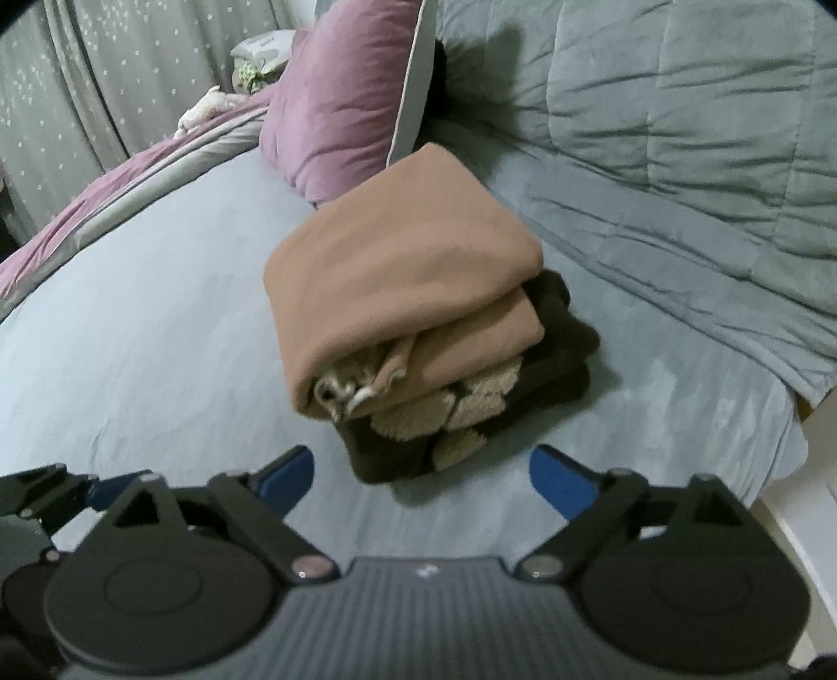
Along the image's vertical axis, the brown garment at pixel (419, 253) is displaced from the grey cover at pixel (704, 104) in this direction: down.
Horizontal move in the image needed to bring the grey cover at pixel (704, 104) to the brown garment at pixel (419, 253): left.
